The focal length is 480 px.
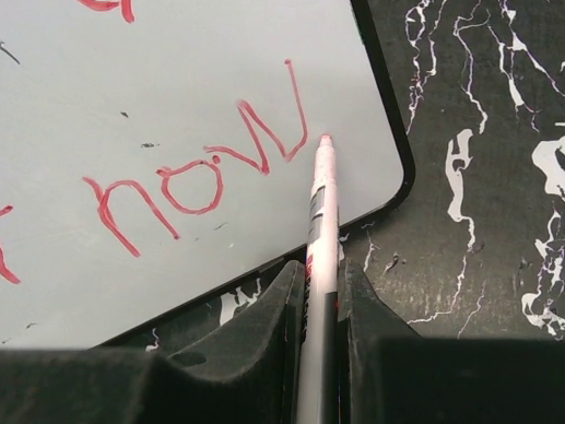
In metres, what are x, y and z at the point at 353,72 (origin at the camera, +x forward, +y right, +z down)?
(0.173, 0.026, -0.051)

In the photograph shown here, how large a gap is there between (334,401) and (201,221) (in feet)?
0.373

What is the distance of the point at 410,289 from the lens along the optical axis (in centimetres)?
23.4

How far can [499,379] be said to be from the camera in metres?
0.030

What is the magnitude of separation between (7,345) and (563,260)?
26.0 cm

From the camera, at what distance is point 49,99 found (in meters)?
0.161

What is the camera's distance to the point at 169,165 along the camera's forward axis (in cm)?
18.2

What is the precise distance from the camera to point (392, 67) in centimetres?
26.6

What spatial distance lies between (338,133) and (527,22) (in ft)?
0.521

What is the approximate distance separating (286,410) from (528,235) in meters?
0.187

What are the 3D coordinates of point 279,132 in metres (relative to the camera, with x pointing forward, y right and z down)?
(0.182, -0.001, -0.030)

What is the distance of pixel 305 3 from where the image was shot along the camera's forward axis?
15.6cm

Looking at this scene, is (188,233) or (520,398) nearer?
(520,398)

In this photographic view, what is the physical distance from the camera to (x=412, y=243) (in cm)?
23.9

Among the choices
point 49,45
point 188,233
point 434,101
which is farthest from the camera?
point 434,101

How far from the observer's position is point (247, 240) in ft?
0.690

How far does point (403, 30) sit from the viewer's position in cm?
27.1

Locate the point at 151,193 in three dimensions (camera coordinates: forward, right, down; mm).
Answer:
(188, -49, -7)

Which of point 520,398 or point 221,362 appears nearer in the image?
point 520,398

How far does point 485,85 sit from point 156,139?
0.181 meters

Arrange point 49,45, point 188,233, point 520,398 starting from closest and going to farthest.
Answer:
point 520,398 < point 49,45 < point 188,233

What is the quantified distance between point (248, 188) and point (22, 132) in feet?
0.255

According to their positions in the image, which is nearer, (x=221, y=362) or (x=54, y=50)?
(x=221, y=362)
